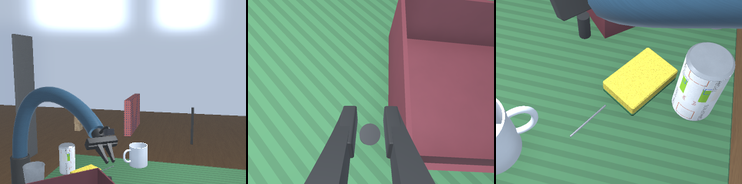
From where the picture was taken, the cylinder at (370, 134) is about 0.146 metres away.
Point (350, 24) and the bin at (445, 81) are 0.203 metres apart.
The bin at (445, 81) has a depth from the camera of 0.230 metres.
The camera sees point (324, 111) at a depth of 0.200 metres.
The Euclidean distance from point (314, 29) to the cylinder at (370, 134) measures 0.220 metres.
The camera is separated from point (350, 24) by 0.262 metres.
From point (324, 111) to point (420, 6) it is 0.208 metres.
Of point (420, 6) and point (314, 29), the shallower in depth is point (420, 6).
